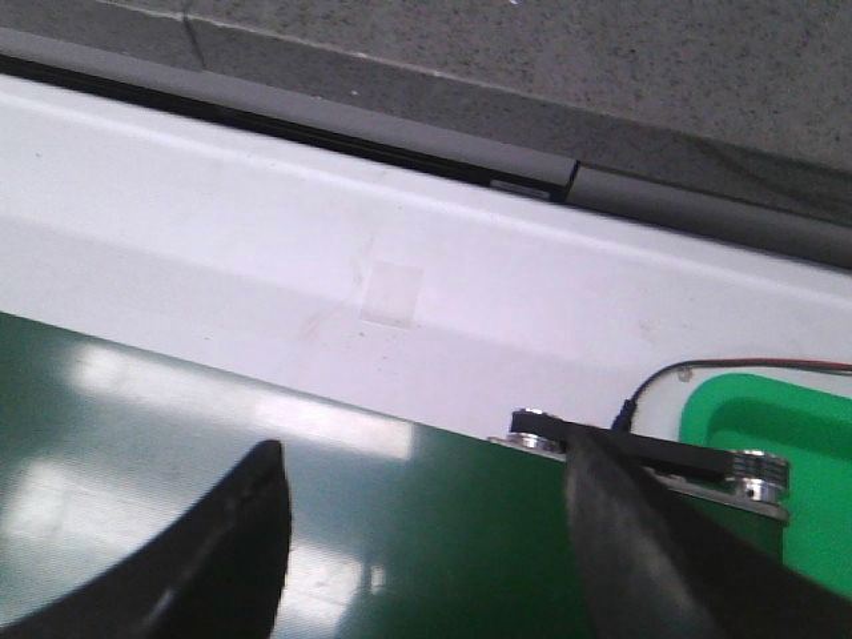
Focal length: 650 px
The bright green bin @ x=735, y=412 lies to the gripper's right.
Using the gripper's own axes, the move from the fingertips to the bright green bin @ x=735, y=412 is 159 mm right, 100 mm down and 197 mm forward.
